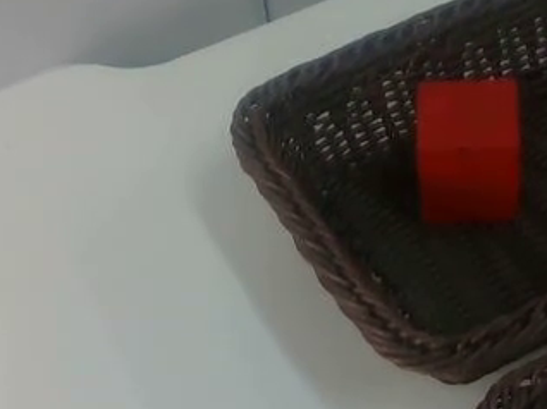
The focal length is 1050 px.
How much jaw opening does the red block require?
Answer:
4.8 centimetres
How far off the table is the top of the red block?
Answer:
7.1 centimetres
